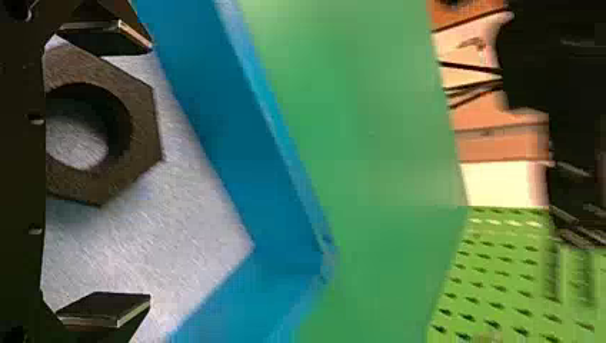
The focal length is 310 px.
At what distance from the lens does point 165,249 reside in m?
0.251

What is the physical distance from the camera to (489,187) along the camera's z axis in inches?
44.97

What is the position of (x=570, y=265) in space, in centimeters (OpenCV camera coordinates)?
(62.0, 21.1, 71.0)

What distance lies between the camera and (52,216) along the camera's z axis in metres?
0.198

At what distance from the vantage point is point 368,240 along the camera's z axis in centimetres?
51.4

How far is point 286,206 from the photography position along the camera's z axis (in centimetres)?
26.9

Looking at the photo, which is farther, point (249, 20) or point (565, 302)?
point (565, 302)

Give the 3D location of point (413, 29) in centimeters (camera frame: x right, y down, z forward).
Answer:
(24.6, -32.7, 69.0)

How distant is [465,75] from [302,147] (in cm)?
192.9

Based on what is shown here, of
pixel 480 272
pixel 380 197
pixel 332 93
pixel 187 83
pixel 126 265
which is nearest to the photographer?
pixel 126 265

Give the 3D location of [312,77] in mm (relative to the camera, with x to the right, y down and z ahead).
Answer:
(11, -131, 419)

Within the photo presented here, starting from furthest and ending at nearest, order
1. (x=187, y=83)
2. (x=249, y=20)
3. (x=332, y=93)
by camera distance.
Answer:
(x=332, y=93), (x=249, y=20), (x=187, y=83)

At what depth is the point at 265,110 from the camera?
0.239 metres

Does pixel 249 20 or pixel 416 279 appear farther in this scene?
pixel 416 279

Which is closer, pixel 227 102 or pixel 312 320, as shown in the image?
pixel 227 102

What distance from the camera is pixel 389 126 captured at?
58.2cm

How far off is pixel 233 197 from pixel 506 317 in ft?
2.265

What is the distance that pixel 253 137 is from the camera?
0.253m

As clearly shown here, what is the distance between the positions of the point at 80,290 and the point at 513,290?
2.737ft

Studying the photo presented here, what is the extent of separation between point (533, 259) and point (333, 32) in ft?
2.427

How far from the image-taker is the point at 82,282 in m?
0.208

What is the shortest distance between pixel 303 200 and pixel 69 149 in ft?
0.563

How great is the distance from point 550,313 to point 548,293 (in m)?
0.051
